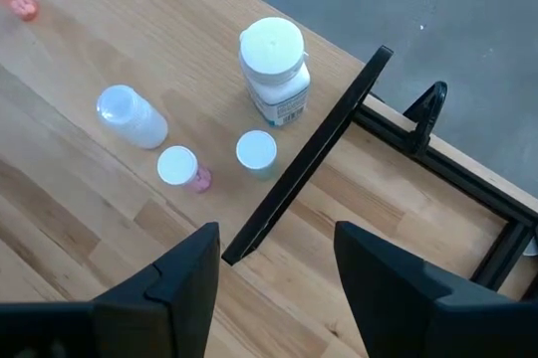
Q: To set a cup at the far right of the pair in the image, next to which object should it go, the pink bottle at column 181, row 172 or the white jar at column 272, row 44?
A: the white jar
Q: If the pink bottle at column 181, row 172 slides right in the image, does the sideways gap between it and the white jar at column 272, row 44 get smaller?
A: yes
